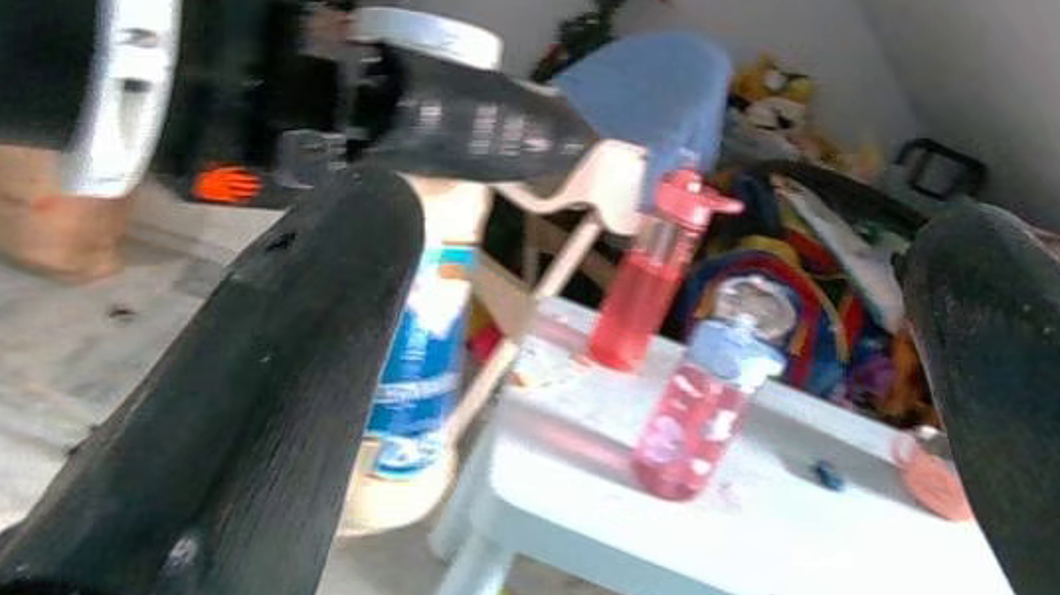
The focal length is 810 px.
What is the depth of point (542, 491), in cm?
73.1
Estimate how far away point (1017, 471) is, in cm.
7.9
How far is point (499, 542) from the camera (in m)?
0.70
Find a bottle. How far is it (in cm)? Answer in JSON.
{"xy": [653, 263], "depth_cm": 98.8}
